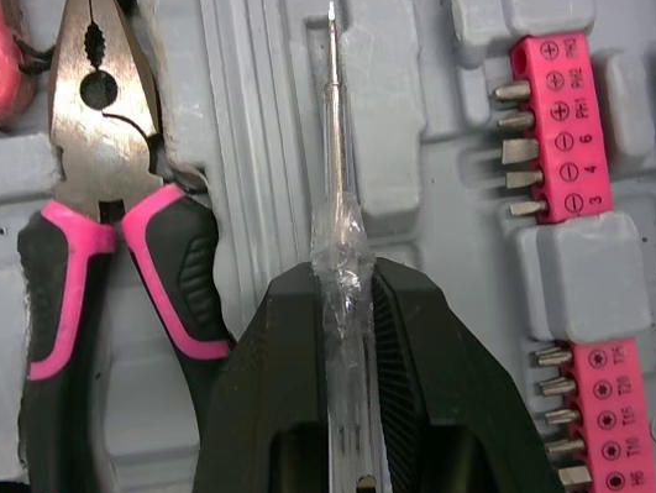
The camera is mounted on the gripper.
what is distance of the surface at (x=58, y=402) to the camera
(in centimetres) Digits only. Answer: 11.3
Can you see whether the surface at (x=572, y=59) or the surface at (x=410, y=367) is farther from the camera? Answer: surface at (x=572, y=59)
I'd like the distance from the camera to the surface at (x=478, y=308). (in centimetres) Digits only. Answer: 12.5
